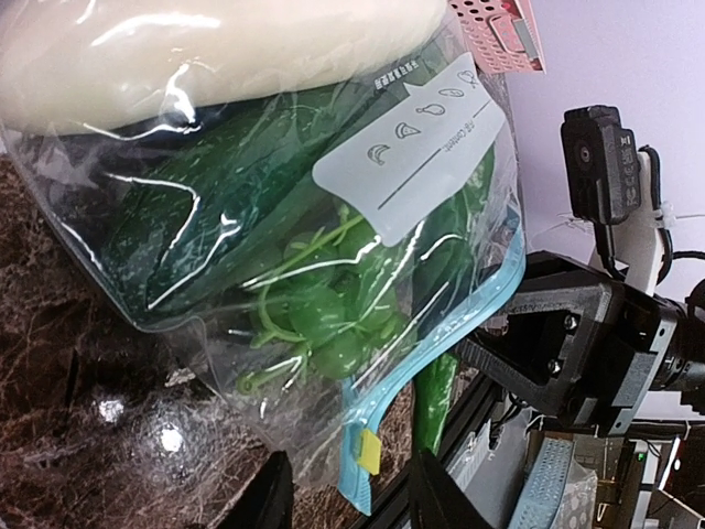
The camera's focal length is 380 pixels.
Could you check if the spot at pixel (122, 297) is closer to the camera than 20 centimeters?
yes

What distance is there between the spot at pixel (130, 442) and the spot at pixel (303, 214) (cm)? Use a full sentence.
The spot at pixel (130, 442) and the spot at pixel (303, 214) are 8.9 centimeters apart.

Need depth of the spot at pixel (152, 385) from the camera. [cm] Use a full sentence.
The z-distance from the camera to the spot at pixel (152, 385) is 10.6 centimeters.

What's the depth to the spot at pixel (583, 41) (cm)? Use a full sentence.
The image puts the spot at pixel (583, 41) at a depth of 51.5 centimeters.

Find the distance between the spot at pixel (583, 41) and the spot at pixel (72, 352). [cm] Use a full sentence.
The segment joining the spot at pixel (583, 41) and the spot at pixel (72, 352) has a length of 80.5 centimeters.

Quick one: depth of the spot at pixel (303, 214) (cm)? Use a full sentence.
The distance between the lens and the spot at pixel (303, 214) is 9.7 centimeters.

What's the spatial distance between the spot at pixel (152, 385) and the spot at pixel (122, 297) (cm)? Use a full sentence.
The spot at pixel (122, 297) lies at a distance from the spot at pixel (152, 385) of about 3.4 centimeters.

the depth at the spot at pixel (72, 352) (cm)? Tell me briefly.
The depth of the spot at pixel (72, 352) is 8.6 centimeters.

